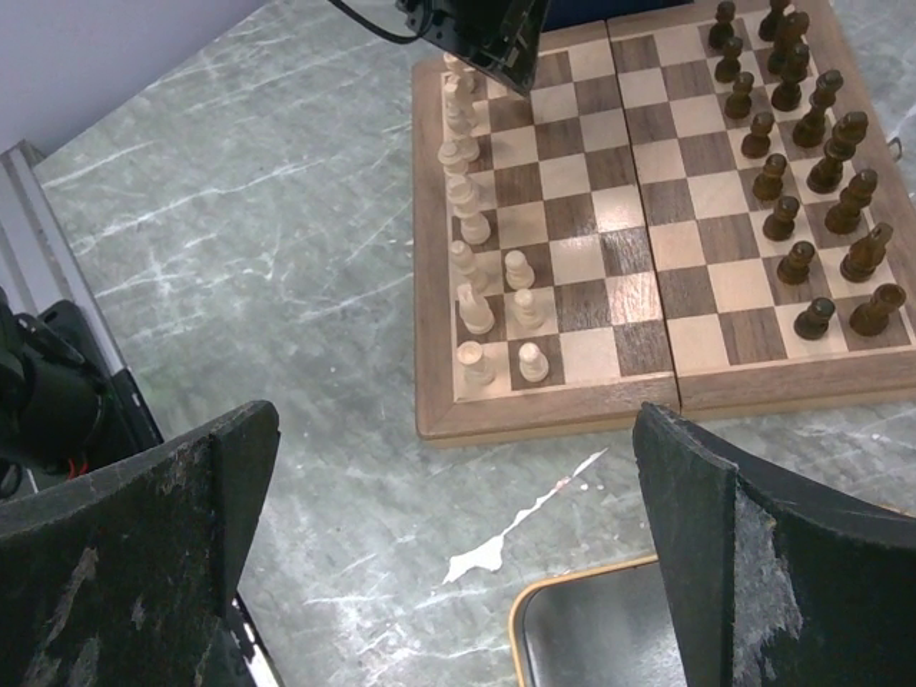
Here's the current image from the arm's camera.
The square wooden chessboard near column 611, row 172, relative to the gripper: left side or right side?
Answer: Hmm, right.
Report the distance the square wooden chessboard near column 611, row 172 lies ahead of the fingertips along the gripper's heading.
Answer: Roughly 24.8 cm ahead of the tips.
